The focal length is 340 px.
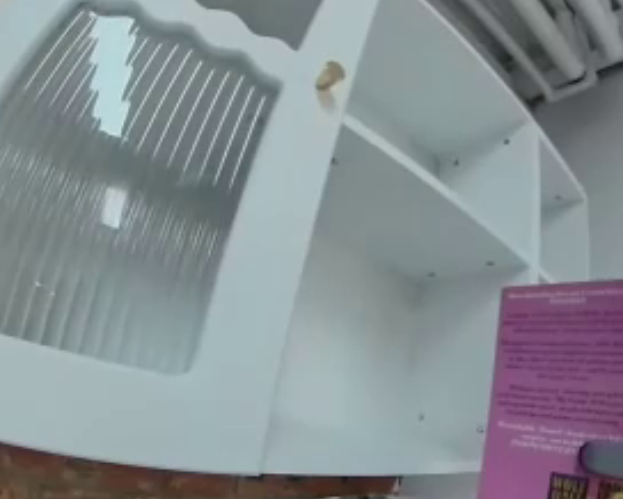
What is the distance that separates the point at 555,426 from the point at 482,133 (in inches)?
24.25

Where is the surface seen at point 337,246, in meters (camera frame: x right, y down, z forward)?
(0.044, -0.007, 0.597)

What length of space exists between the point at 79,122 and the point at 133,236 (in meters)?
0.088

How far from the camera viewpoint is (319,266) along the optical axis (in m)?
0.572

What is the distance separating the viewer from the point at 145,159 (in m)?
0.232

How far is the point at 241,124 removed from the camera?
0.887 ft

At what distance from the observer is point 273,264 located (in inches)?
9.86

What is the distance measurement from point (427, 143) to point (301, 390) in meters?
0.584

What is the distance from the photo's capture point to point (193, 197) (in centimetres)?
24.1

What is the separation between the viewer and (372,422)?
0.547 metres

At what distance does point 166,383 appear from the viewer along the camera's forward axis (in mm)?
197

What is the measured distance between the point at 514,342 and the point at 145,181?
342mm

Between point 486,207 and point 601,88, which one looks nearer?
point 486,207

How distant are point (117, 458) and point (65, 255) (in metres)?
0.125

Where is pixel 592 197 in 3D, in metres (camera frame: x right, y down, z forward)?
(0.941, -0.230, 0.982)

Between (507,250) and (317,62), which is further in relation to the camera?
(507,250)

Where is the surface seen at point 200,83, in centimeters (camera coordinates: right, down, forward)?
(-8.5, -12.8, 26.3)

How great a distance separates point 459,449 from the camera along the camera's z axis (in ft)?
1.458

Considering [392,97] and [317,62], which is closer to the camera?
[317,62]

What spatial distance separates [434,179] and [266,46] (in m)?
0.224

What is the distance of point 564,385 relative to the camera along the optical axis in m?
0.237

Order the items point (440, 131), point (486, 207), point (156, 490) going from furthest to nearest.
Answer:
point (440, 131), point (486, 207), point (156, 490)

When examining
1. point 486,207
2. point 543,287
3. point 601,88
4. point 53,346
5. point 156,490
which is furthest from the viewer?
point 601,88
